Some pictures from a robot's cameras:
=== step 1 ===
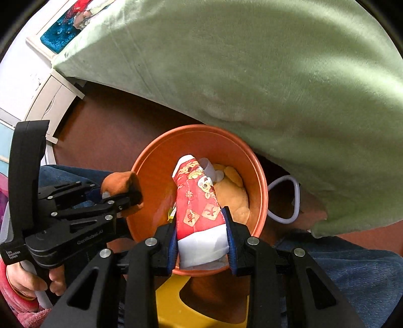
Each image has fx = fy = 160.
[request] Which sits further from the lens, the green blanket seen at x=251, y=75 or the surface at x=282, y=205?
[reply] the surface at x=282, y=205
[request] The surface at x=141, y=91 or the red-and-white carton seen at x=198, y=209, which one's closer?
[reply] the red-and-white carton seen at x=198, y=209
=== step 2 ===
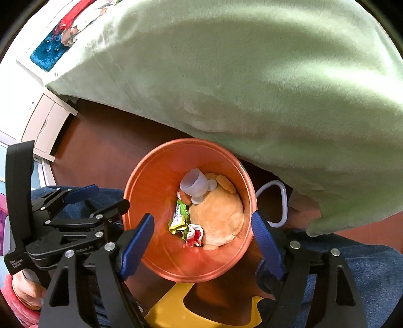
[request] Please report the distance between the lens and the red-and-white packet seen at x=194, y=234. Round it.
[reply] 33 cm
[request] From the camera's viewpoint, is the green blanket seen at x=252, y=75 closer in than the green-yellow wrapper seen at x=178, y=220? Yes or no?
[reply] yes
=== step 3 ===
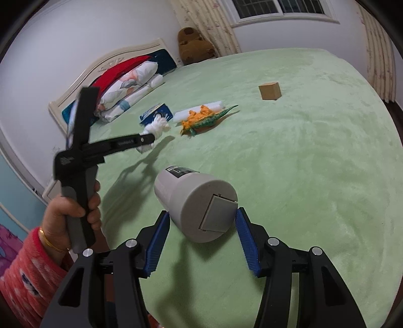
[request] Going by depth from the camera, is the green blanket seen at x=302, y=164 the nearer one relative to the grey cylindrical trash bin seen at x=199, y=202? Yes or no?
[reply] no
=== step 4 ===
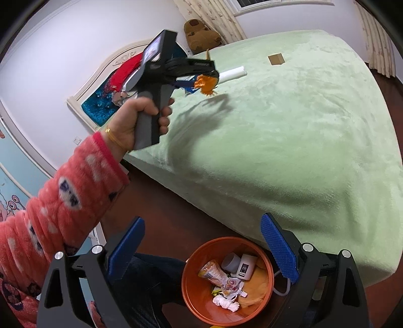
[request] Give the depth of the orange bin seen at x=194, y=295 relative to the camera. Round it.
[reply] 34 cm
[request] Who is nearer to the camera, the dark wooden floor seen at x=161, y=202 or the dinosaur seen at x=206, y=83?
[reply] the dinosaur
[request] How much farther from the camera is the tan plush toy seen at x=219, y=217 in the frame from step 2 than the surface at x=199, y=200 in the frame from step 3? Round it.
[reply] 24 cm
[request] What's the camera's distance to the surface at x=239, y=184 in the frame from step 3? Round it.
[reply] 16 cm
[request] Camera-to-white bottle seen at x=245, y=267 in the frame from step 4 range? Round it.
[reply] 38 cm
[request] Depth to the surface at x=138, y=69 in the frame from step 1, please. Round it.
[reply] 22 cm
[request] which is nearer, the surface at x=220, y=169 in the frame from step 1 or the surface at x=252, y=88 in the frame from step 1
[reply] the surface at x=252, y=88 in the frame from step 1
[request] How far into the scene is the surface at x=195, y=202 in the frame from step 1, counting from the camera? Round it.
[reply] 11 cm
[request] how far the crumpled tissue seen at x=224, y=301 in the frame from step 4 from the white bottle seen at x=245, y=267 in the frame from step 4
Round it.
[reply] 13 cm
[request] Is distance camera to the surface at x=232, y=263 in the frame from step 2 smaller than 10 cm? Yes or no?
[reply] no
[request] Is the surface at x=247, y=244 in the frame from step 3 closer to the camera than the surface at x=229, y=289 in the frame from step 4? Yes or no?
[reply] yes
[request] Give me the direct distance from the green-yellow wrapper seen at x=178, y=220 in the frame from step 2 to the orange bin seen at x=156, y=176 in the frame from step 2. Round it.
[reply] 13 cm
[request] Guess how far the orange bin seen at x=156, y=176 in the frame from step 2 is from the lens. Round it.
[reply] 32 cm
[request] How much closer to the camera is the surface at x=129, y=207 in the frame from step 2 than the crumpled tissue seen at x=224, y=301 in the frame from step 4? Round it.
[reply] 18 cm
